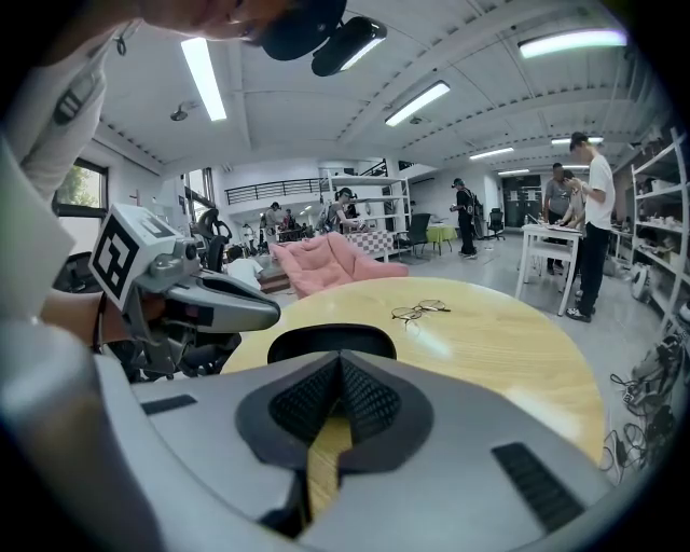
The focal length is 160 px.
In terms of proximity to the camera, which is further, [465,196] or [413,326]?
[465,196]

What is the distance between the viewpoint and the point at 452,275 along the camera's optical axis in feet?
7.584

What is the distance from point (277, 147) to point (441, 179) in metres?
5.203

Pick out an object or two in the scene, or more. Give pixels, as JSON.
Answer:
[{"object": "case", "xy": [329, 343]}]

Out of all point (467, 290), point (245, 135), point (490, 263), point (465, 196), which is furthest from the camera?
point (465, 196)

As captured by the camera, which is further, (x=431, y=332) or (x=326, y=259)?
(x=326, y=259)

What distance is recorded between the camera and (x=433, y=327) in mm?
266

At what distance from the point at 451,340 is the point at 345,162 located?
5201 mm

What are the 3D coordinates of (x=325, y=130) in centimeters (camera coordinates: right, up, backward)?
(-33.7, 268.6, -250.3)

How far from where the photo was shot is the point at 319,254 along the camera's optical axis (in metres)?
1.278

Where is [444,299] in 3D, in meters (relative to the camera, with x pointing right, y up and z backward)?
(0.240, -0.063, -0.343)

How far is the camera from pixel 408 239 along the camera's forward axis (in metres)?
3.035

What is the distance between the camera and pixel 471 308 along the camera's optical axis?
0.281m

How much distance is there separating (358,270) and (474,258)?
3.116m

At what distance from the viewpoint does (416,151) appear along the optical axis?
3.703 meters

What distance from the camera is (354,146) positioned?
3.204m

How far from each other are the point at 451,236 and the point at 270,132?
4554 mm

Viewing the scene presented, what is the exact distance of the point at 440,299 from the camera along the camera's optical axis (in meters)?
0.347
